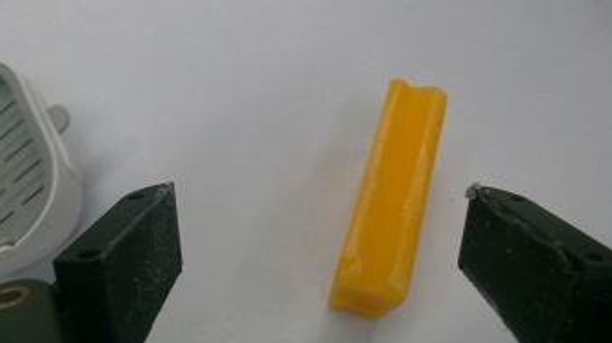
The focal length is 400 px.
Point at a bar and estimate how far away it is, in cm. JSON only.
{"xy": [393, 200], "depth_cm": 16.9}
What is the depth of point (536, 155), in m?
0.25
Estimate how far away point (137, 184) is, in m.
0.26
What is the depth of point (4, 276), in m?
0.23
